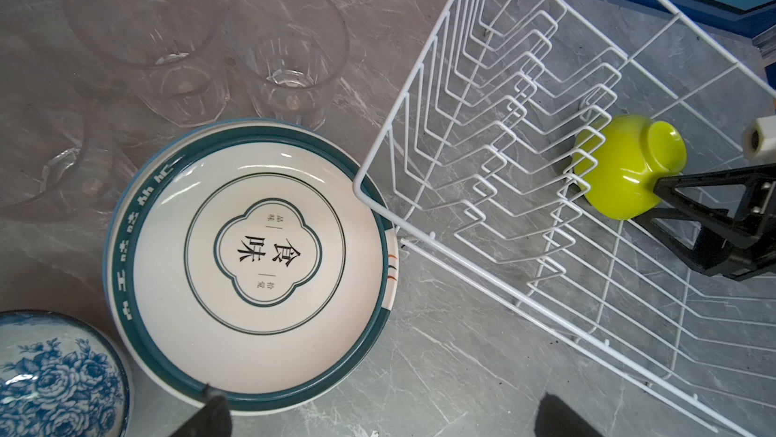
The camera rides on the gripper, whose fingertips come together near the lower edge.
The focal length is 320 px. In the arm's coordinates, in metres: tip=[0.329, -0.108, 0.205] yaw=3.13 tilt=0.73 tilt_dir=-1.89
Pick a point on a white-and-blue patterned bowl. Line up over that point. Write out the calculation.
White-and-blue patterned bowl: at (29, 407)
Going straight down, the gripper lands at: (327, 353)
Gap right in the picture: about -0.195 m
Gap up in the picture: about -0.029 m
Picture right, in the arm's axes = (cos(yaw), sin(yaw)) = (cos(3.13), sin(3.13)) = (-1.000, 0.012)
Picture up, in the arm's axes = (-sin(yaw), cos(yaw)) = (-0.012, -1.000)
Move = gap right * picture right + gap up * picture up = -0.195 * (-1.000, 0.012) + (-0.029) * (-0.012, -1.000) = (0.195, 0.027) m
Target = tip + move = (0.329, -0.108) + (0.195, 0.027) = (0.524, -0.081) m
Length of the move = sqrt(0.195^2 + 0.027^2) = 0.197 m
Already lined up (within 0.02 m)? 0.197 >= 0.02, so no
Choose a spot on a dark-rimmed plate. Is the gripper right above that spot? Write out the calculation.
Dark-rimmed plate: at (248, 270)
Going straight down, the gripper lands at: (327, 353)
Gap right in the picture: about -0.062 m
Gap up in the picture: about 0.057 m
Picture right, in the arm's axes = (cos(yaw), sin(yaw)) = (cos(3.13), sin(3.13)) = (-1.000, 0.012)
Picture up, in the arm's axes = (-sin(yaw), cos(yaw)) = (-0.012, -1.000)
Move = gap right * picture right + gap up * picture up = -0.062 * (-1.000, 0.012) + 0.057 * (-0.012, -1.000) = (0.061, -0.058) m
Target = tip + move = (0.329, -0.108) + (0.061, -0.058) = (0.390, -0.166) m
Length of the move = sqrt(0.061^2 + (-0.058)^2) = 0.084 m
Lined up (within 0.02 m)? 0.084 >= 0.02, so no
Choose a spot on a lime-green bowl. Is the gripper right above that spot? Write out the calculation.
Lime-green bowl: at (624, 167)
Going straight down, the gripper lands at: (327, 353)
Gap right in the picture: about 0.283 m
Gap up in the picture: about 0.159 m
Picture right, in the arm's axes = (cos(yaw), sin(yaw)) = (cos(3.13), sin(3.13)) = (-1.000, 0.012)
Picture up, in the arm's axes = (-sin(yaw), cos(yaw)) = (-0.012, -1.000)
Move = gap right * picture right + gap up * picture up = 0.283 * (-1.000, 0.012) + 0.159 * (-0.012, -1.000) = (-0.285, -0.156) m
Target = tip + move = (0.329, -0.108) + (-0.285, -0.156) = (0.044, -0.264) m
Length of the move = sqrt((-0.285)^2 + (-0.156)^2) = 0.325 m
Lined up (within 0.02 m)? 0.325 >= 0.02, so no
